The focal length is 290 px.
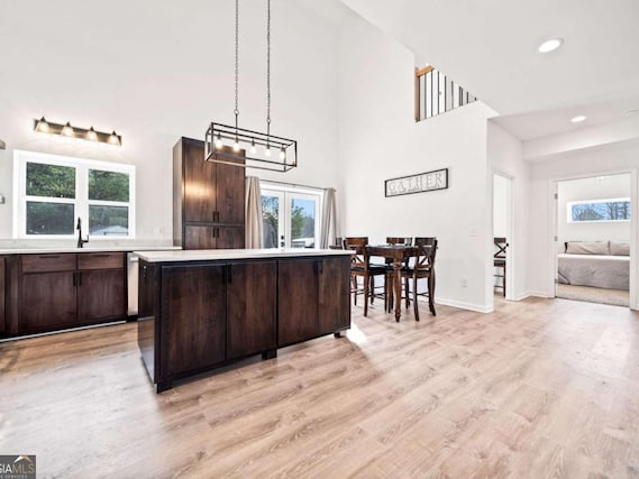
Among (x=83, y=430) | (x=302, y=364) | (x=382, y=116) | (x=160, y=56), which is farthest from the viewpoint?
(x=382, y=116)

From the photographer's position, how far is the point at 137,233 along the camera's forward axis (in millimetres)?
4090

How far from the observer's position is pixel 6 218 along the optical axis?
3318 millimetres

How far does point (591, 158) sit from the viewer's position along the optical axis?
4408 millimetres

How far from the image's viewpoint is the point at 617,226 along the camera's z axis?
259 inches

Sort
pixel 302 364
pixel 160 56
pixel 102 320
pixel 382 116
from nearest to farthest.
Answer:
pixel 302 364 < pixel 102 320 < pixel 160 56 < pixel 382 116

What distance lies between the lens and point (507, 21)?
2.18m

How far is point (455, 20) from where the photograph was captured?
218cm

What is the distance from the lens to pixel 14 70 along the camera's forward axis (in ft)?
11.0

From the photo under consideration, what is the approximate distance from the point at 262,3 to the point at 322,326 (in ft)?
19.2

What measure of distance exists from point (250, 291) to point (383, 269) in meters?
2.24

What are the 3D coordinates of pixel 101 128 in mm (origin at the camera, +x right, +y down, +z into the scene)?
(-2859, -1459, 3840)

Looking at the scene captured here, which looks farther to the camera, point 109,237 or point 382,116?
point 382,116

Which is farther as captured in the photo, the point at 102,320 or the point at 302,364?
the point at 102,320

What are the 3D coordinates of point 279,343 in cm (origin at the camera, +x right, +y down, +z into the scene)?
(-34, 89, 246)

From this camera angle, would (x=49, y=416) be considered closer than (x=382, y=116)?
Yes

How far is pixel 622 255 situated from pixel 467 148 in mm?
5089

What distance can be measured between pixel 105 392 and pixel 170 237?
8.92ft

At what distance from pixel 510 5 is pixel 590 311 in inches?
157

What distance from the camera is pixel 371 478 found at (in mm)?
1226

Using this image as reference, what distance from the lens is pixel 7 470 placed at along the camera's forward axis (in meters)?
1.29

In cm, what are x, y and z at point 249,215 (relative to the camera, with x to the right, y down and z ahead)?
(-119, -40, 497)

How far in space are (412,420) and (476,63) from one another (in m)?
3.08
